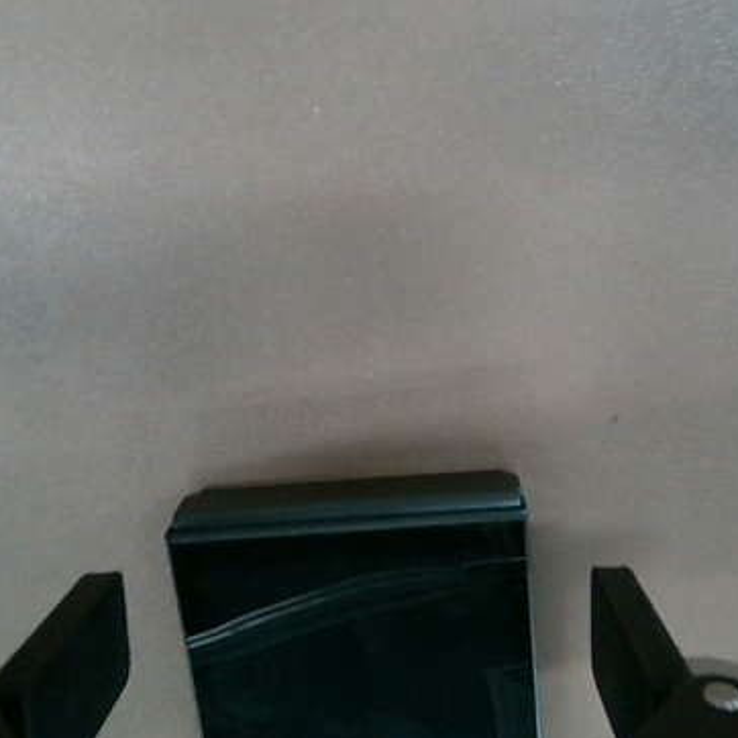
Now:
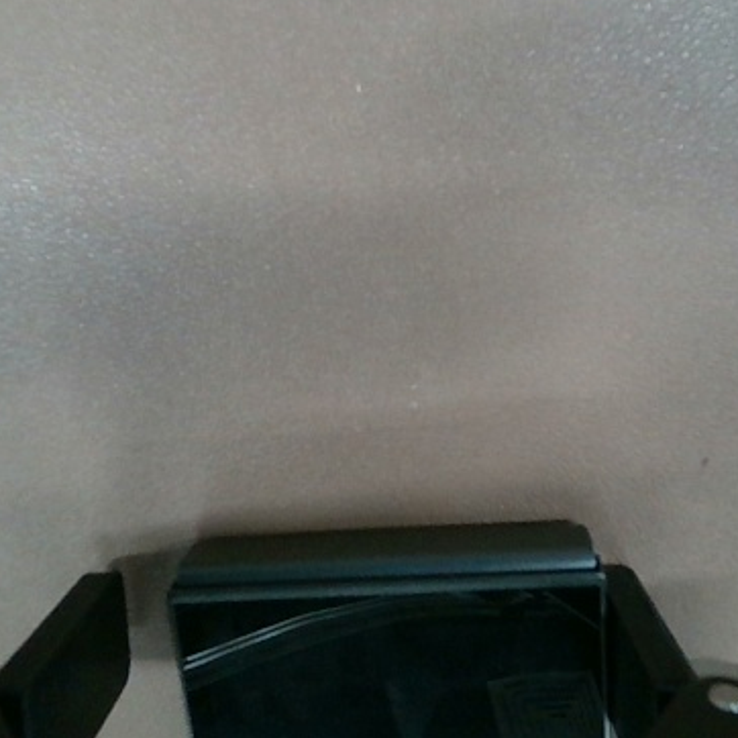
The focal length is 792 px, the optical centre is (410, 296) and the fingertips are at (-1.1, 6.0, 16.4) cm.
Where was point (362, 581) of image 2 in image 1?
[328, 522]
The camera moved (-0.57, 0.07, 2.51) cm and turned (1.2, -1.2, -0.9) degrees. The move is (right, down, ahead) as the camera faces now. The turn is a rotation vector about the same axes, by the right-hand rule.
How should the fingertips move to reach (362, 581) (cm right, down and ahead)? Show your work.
In image 1: (328, 522)
Lens distortion: small
Corrected for the turn = (328, 522) rotated by (-1.2, 1.2, 0.9) degrees = (341, 538)
Shift in y = 538 - 581 = -43 px
Pixels from centre = 538 - 296 = 242 px
Depth = (focal length * move down - pixels from centre * move ahead) / shift = (792 * 0.07 - 242 * 2.51) / (-43) = (55.44 - 607.42) / (-43) = -551.98 / (-43) = 12.8 cm
Right of the camera = (x - centre x) * depth / focal length = (362 - 410) * 12.8 / 792 = -0.8 cm
Down from the camera = (y - centre y) * depth / focal length = (581 - 296) * 12.8 / 792 = 4.6 cm
Offset = (right, down, depth) - fingertips = (-0.8, 4.6, 12.8) - (-1.1, 6.0, 16.4) = (0.3, -1.4, -3.6) cm
Would the fingertips close on that exact spot? maybe
